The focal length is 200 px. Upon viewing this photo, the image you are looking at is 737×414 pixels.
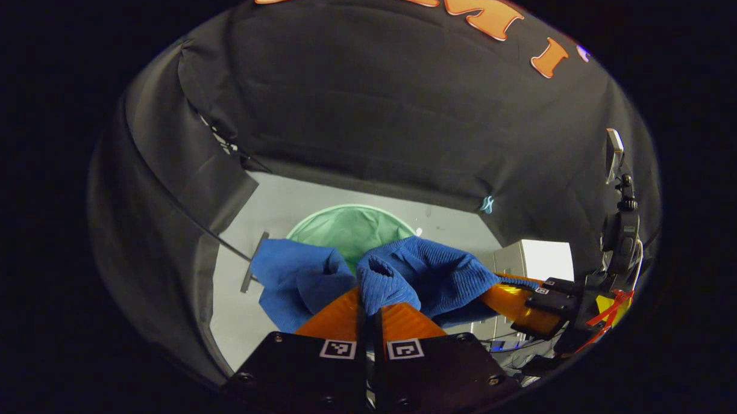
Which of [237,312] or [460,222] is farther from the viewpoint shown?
[460,222]

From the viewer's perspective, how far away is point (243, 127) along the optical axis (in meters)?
0.47

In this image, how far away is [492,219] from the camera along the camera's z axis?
73.4cm

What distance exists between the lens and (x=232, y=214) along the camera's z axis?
517 mm

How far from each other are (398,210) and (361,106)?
41.0cm

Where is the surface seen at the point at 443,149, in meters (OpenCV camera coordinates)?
(0.225, -0.198, 0.528)

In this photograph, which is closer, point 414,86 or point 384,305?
point 384,305

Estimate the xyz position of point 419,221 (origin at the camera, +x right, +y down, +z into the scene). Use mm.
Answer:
(182, 60, 667)

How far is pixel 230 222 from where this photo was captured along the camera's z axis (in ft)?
1.65

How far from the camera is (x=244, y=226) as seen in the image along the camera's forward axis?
0.51 m

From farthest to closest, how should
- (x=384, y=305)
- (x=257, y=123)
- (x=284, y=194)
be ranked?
(x=284, y=194)
(x=257, y=123)
(x=384, y=305)

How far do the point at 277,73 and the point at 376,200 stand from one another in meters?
0.57

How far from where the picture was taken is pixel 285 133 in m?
0.50

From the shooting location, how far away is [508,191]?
0.66 metres

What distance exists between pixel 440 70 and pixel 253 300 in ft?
2.65

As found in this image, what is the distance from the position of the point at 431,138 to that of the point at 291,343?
22.37 inches

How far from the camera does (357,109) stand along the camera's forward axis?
43.6 centimetres

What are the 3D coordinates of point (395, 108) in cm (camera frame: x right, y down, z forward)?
(6.6, -28.5, 42.9)

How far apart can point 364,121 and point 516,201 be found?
28.17 inches

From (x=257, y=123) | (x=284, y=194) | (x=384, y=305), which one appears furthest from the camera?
(x=284, y=194)

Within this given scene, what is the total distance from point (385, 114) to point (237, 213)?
0.56 metres

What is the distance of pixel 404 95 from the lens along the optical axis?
1.295 feet

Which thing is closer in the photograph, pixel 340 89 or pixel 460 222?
pixel 340 89
